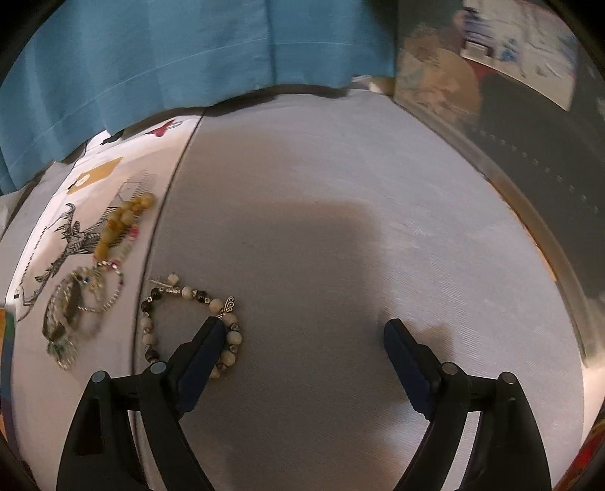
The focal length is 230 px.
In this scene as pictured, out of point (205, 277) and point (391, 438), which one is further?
point (205, 277)

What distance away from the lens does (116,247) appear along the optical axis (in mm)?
153

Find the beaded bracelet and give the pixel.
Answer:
(189, 325)

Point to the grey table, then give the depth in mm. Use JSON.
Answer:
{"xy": [340, 226], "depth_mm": 162}

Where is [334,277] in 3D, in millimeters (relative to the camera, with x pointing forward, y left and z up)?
(139, -19, -13)

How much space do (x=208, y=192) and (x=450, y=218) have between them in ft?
0.686

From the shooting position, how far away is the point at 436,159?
0.723ft

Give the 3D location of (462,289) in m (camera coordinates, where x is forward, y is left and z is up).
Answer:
(0.129, -0.107, -0.022)

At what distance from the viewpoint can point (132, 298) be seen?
127mm

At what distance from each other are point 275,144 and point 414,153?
0.160 meters

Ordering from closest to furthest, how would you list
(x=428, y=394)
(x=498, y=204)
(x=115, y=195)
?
(x=428, y=394)
(x=498, y=204)
(x=115, y=195)

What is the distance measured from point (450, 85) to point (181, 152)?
1.232 ft

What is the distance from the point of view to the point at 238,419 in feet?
0.297

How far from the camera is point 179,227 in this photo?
165 mm

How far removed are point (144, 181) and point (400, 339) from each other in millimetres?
276

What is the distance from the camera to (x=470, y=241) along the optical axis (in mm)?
152

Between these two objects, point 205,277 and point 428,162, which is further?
point 428,162

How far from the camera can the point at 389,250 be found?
5.89 inches

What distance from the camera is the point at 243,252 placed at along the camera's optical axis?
0.492 feet
